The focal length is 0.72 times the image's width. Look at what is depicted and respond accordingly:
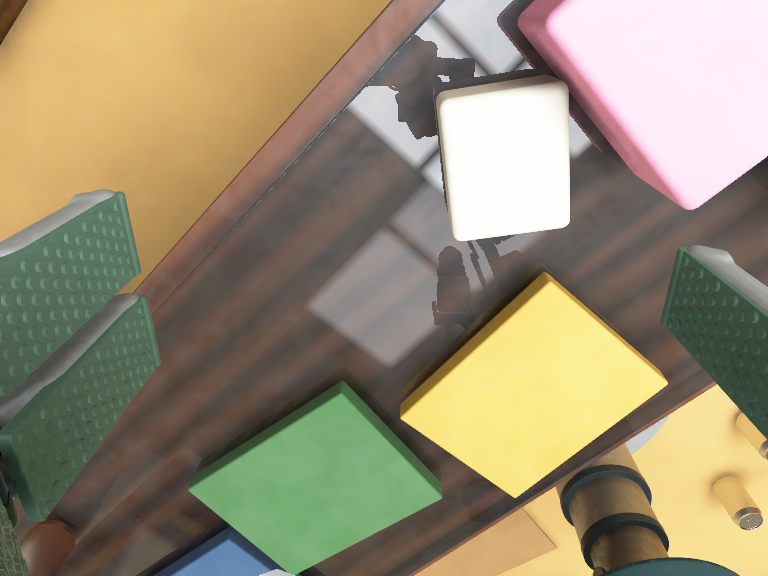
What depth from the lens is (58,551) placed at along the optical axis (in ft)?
2.297

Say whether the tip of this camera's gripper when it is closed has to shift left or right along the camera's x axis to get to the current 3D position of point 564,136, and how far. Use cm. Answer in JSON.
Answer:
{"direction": "right", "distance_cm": 13.5}

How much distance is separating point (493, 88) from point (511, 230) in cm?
11.5

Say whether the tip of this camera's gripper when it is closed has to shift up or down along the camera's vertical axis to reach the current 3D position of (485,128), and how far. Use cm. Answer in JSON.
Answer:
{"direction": "up", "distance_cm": 12.3}

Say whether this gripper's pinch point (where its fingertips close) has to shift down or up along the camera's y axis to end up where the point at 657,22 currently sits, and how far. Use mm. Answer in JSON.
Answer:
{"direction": "up", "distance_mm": 167}

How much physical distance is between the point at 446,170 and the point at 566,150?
0.095m

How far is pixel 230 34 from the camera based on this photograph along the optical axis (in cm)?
105.9

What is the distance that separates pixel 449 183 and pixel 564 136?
0.315 feet

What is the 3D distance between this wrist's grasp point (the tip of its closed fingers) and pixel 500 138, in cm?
30.0

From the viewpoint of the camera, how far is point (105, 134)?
1.150 meters

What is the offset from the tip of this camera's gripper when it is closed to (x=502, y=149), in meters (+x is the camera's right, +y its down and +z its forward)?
(0.088, -0.109, 0.266)

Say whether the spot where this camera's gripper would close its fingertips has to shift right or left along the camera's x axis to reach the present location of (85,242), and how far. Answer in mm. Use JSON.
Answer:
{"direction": "left", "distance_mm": 84}

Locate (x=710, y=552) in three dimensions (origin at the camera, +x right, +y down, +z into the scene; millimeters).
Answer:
(956, 775, 1633)

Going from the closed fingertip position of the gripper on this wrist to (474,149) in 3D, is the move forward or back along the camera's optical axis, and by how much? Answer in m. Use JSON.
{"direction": "forward", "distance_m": 0.267}

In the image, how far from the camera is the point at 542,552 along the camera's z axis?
5.393 ft

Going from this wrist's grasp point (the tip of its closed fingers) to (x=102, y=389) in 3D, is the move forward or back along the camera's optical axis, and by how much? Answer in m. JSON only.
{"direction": "back", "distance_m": 0.022}

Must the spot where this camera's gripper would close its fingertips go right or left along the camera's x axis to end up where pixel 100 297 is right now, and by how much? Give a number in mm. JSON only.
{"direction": "left", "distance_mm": 84}

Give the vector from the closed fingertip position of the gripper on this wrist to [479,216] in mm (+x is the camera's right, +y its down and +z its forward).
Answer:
(74, -59, 291)

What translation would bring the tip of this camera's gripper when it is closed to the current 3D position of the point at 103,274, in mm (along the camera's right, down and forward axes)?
(-84, -2, -22)

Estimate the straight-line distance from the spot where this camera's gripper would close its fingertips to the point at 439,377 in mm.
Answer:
429
